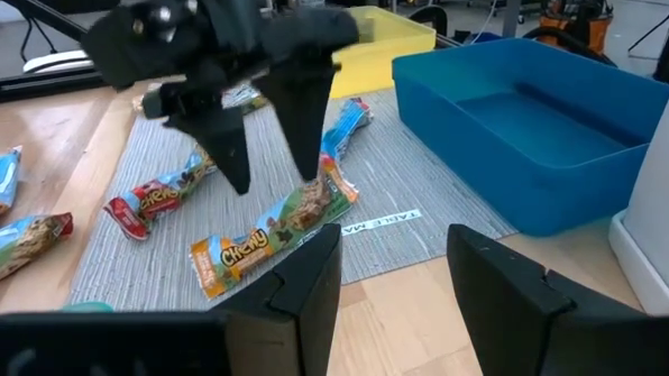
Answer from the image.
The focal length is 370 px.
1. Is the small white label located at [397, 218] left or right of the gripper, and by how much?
1.9 cm right.
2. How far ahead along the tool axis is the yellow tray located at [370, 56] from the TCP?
41.5 cm.
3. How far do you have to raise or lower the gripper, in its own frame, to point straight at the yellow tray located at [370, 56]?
3.6 cm up.
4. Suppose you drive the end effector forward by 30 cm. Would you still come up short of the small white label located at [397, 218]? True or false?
False.
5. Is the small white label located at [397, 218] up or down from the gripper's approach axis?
Down.
